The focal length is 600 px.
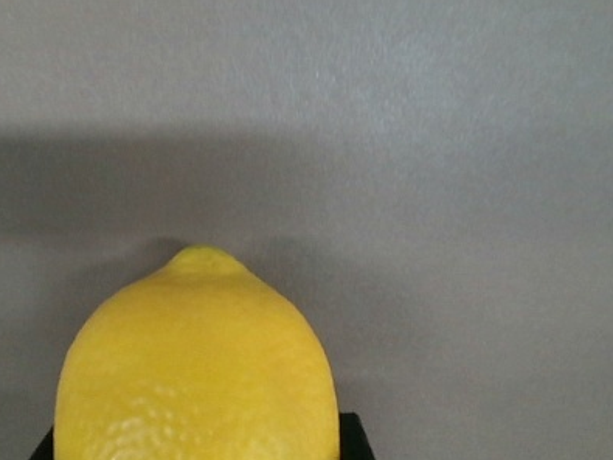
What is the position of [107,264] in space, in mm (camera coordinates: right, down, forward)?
(-54, 9, 158)

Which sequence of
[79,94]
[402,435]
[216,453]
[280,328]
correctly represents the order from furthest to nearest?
[402,435], [79,94], [280,328], [216,453]

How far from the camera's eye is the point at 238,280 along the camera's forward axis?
139mm

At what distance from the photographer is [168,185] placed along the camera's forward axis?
157 millimetres

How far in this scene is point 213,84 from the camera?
154 mm

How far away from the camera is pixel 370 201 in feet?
0.54

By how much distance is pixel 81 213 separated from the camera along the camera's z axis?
15.5 centimetres

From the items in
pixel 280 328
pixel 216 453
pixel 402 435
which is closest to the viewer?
pixel 216 453

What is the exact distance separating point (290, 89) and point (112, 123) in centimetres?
4.7

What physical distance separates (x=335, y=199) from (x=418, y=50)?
0.04 metres

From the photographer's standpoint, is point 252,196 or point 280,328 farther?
point 252,196

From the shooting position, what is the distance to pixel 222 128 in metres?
0.16

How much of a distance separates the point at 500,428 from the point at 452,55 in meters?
0.11

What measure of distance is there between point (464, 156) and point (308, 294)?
56 mm

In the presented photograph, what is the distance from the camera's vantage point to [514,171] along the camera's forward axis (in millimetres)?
168

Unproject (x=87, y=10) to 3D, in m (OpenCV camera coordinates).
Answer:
(-0.056, -0.056, 0.147)

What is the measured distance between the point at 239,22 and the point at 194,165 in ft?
0.13

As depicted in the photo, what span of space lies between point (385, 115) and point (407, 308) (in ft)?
0.17

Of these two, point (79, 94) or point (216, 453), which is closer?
point (216, 453)

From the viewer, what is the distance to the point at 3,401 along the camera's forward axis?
161 mm

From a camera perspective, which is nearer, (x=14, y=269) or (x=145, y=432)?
(x=145, y=432)

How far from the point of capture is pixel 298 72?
15.6 cm

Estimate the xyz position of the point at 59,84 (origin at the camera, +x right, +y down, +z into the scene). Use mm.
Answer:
(-64, -38, 149)
